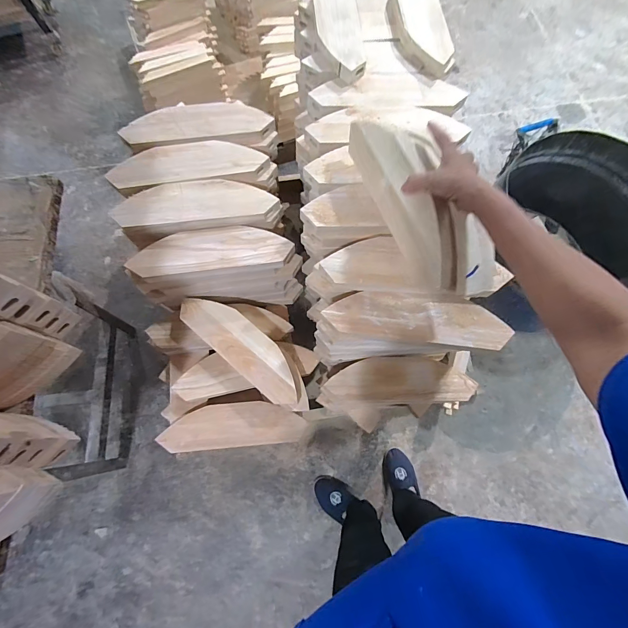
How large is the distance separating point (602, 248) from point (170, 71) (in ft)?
5.734

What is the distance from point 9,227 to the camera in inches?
25.50

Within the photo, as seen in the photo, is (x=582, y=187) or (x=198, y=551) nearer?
(x=198, y=551)

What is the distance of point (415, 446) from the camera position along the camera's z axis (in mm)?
1152

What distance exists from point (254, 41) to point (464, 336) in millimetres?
1652

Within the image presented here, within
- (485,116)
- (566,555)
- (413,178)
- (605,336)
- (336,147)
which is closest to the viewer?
(566,555)

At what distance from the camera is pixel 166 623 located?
974 millimetres

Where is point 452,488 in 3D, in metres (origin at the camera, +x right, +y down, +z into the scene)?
(0.453, 0.569, 1.102)

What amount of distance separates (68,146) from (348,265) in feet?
5.589

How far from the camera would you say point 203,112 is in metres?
0.771

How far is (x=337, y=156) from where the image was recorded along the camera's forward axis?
2.129 ft

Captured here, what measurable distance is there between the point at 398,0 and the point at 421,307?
2.352ft

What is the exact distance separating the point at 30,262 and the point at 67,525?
0.898 m

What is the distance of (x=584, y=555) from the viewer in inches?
6.92

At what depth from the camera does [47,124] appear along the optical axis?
63.59 inches

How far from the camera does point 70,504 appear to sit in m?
1.059

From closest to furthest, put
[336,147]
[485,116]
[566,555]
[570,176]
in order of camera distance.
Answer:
[566,555] → [336,147] → [570,176] → [485,116]

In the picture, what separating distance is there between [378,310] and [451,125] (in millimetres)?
431

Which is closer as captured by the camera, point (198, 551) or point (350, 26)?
point (350, 26)

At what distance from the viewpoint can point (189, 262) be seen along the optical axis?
0.651 metres

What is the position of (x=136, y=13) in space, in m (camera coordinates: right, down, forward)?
(-0.713, -1.205, 1.353)

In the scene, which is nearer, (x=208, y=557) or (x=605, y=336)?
(x=605, y=336)

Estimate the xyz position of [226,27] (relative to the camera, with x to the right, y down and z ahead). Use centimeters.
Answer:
(-41.8, -136.3, 160.6)
